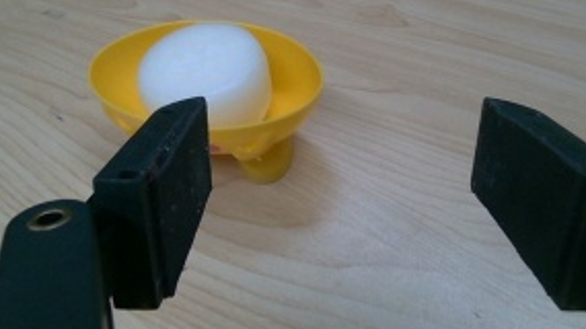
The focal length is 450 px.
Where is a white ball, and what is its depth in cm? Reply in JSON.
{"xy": [204, 62], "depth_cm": 21.3}
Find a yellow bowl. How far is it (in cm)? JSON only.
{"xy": [255, 142], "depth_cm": 20.8}
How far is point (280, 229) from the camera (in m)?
0.225
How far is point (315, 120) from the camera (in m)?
0.270
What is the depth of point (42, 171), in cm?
26.8
